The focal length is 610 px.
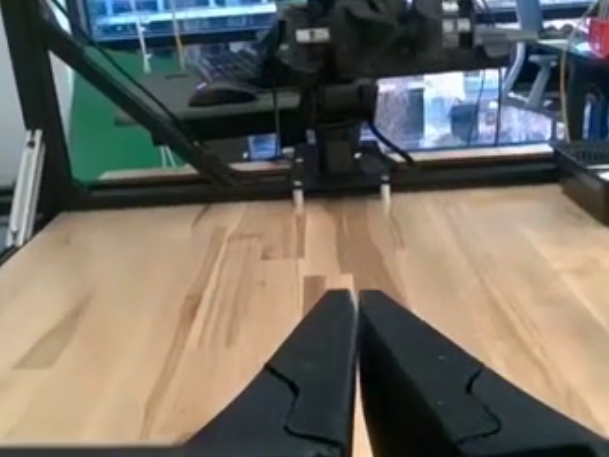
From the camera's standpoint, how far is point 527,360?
0.41 meters

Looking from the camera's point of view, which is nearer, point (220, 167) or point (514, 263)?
point (514, 263)

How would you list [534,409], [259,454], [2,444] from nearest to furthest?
1. [259,454]
2. [534,409]
3. [2,444]

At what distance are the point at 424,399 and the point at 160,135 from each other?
0.72 meters

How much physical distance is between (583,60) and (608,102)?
0.25 meters

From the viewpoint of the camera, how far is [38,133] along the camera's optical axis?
729mm

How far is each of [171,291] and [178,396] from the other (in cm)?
15.8

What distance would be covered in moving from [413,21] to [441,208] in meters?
0.22

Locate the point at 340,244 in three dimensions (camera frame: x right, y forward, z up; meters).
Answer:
(0.036, 0.613, -0.016)

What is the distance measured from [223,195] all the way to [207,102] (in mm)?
351

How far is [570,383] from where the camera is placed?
0.39m

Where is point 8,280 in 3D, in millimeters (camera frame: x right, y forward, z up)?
(-287, 587, -50)

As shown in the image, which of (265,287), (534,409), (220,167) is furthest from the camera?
(220,167)

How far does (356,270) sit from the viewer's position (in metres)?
0.56

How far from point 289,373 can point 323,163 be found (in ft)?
2.26

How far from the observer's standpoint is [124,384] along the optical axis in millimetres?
415

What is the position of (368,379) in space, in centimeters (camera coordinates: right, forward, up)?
(0.9, 9.1, -2.2)

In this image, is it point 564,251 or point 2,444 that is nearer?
point 2,444

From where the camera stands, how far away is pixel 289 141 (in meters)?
0.76

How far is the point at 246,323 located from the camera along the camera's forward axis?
0.48 meters

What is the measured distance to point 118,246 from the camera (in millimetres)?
646

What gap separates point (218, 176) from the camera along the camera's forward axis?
75.7 centimetres
